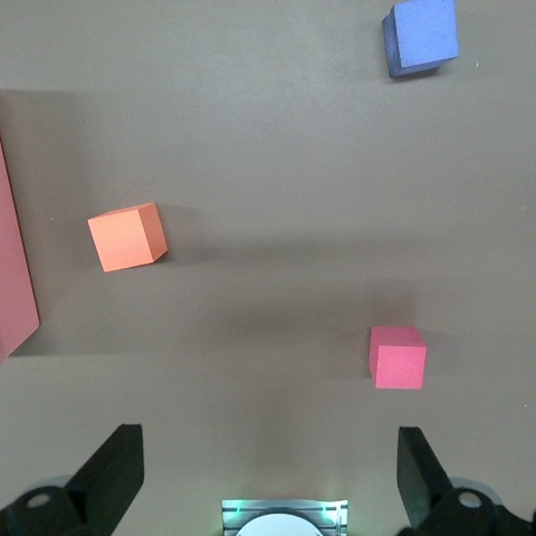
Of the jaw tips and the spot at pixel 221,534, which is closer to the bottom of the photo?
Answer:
The spot at pixel 221,534
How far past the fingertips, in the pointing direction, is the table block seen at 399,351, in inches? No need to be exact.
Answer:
Around 14 inches
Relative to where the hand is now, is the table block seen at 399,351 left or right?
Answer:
Right
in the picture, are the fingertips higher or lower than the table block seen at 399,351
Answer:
Lower
